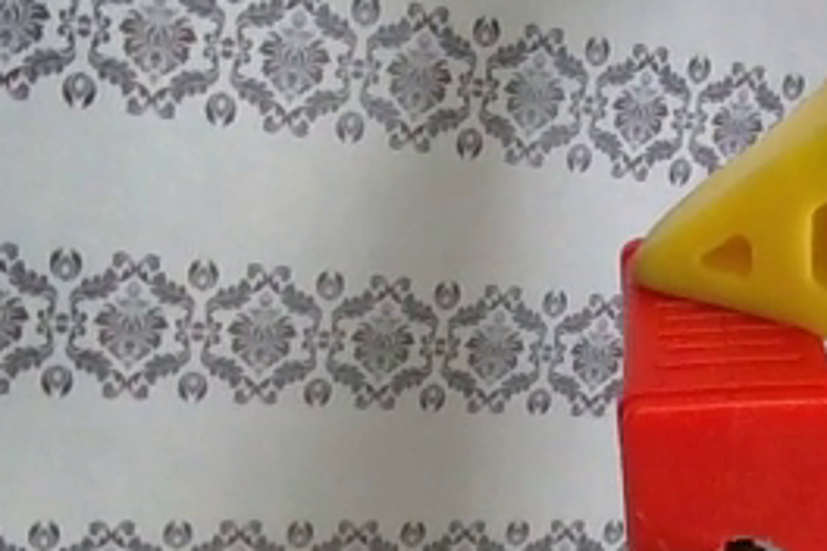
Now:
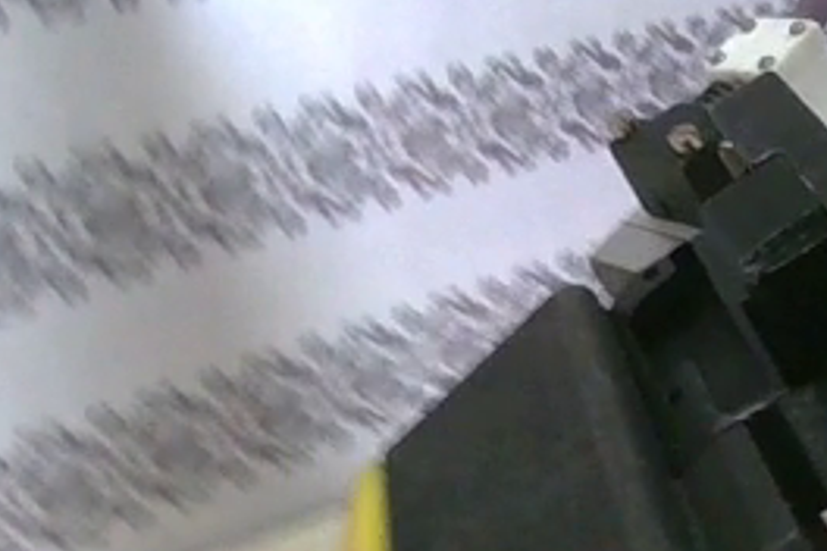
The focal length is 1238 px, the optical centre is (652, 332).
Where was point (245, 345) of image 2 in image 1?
[452, 505]
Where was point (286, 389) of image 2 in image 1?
out of view
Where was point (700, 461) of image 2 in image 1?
moved
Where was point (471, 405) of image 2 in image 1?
moved
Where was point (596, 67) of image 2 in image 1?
out of view
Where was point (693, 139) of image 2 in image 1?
moved
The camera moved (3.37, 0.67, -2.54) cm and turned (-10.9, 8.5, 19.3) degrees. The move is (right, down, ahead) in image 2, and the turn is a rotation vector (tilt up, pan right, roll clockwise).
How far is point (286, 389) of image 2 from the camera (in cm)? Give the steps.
In image 1: out of view, so can't triangulate
Depth by eye ≈ 70.0 cm
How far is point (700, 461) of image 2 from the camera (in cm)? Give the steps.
In image 1: it moved, so can't triangulate
Depth by eye ≈ 13.6 cm
